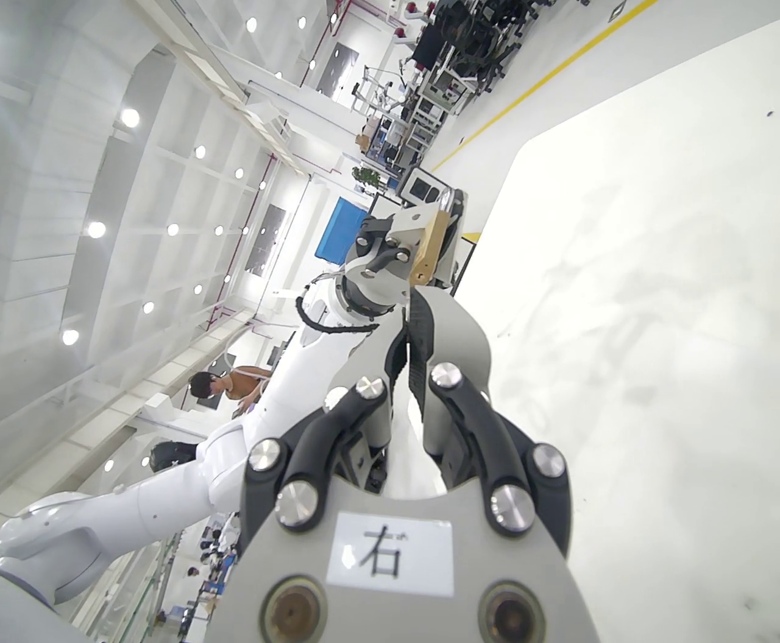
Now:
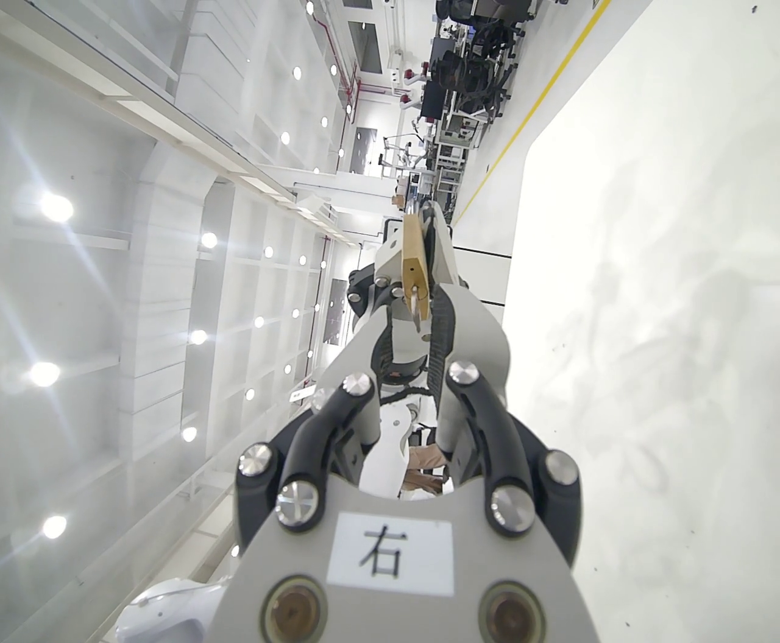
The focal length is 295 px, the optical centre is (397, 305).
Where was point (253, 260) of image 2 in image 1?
[179, 157]
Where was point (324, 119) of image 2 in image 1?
[302, 19]
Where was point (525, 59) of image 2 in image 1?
[530, 43]
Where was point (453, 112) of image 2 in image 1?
[445, 68]
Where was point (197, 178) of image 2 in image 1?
[133, 39]
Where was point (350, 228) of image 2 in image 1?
[302, 154]
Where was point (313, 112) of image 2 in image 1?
[292, 7]
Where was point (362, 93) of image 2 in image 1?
[353, 6]
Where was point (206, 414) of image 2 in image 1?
[93, 319]
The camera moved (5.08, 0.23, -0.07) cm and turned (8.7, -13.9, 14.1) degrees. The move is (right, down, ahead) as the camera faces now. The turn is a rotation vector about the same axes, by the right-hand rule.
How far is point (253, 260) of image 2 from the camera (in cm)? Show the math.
Match in image 1: (179, 157)
Lens distortion: too large to triangulate
Depth: about 485.5 cm
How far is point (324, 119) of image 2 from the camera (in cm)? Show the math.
Match in image 1: (302, 19)
Lens distortion: too large to triangulate
Depth: about 591.7 cm
